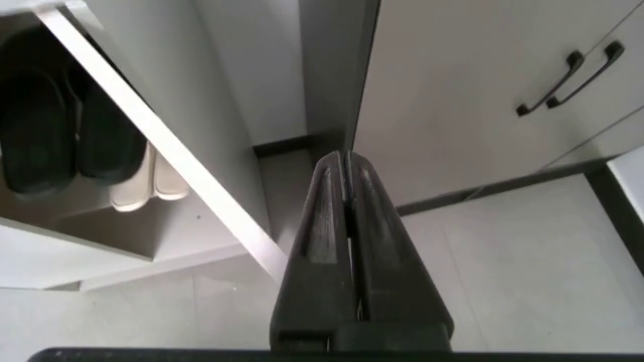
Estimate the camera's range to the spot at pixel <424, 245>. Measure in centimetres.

103.8 centimetres

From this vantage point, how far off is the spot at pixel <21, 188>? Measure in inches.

14.5 inches

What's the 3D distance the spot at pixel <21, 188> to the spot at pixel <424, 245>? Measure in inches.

38.0 inches

